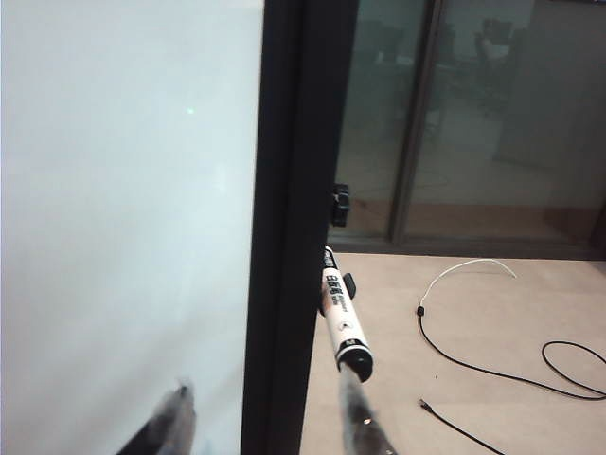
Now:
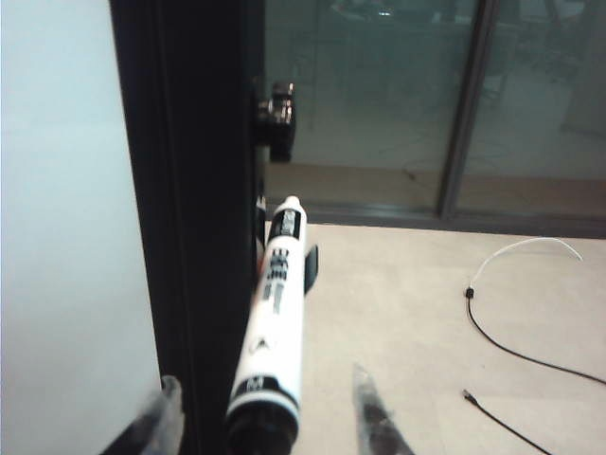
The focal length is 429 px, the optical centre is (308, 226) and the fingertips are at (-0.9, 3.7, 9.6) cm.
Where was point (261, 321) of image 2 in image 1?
[339, 315]
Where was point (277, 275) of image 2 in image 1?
[335, 291]
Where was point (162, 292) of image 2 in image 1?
[259, 305]
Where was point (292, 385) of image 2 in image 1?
[366, 343]
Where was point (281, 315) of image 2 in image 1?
[348, 311]
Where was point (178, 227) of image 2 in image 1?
[283, 264]
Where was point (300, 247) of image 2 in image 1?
[339, 274]
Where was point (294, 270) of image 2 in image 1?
[343, 287]
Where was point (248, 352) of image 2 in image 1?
[338, 330]
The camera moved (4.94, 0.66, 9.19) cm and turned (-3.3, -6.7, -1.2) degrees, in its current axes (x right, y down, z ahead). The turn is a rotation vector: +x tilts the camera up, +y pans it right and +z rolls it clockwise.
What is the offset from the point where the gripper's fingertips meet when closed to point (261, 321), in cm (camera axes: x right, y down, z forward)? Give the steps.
Same point in image 1: (339, 315)
Lens distortion: small
With the camera's turn undone = (339, 315) rotated by (3.3, 6.7, 1.2) degrees = (388, 292)
Parallax in x = 388 − 261 = 127 px
Pixels from centre = 388 − 308 = 80 px
Depth = (focal length × move right − pixels from centre × move ahead) ÷ parallax = (429 × 4.94 − 80 × 9.19) ÷ 127 = (2119.26 − 735.2) ÷ 127 = 1384.06 ÷ 127 = 10.9 cm
Right of the camera = (x − centre x) × depth ÷ focal length = (261 − 308) × 10.9 ÷ 429 = -1.2 cm
Down from the camera = (y − centre y) × depth ÷ focal length = (321 − 226) × 10.9 ÷ 429 = 2.4 cm
Offset = (right, down, depth) − fingertips = (-1.2, 2.4, 10.9) − (-0.9, 3.7, 9.6) = (-0.3, -1.3, 1.3) cm
Between the fingers? no
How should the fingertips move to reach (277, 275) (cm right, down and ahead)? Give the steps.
Same point in image 1: (335, 291)
Lens distortion: small
With the camera's turn undone = (335, 291) rotated by (3.3, 6.7, 1.2) degrees = (384, 268)
Parallax in x = 384 − 277 = 107 px
Pixels from centre = 384 − 308 = 76 px
Depth = (focal length × move right − pixels from centre × move ahead) ÷ parallax = (429 × 4.94 − 76 × 9.19) ÷ 107 = (2119.26 − 698.44) ÷ 107 = 1420.82 ÷ 107 = 13.3 cm
Right of the camera = (x − centre x) × depth ÷ focal length = (277 − 308) × 13.3 ÷ 429 = -1.0 cm
Down from the camera = (y − centre y) × depth ÷ focal length = (275 − 226) × 13.3 ÷ 429 = 1.5 cm
Offset = (right, down, depth) − fingertips = (-1.0, 1.5, 13.3) − (-0.9, 3.7, 9.6) = (-0.1, -2.2, 3.7) cm
Between the fingers? no
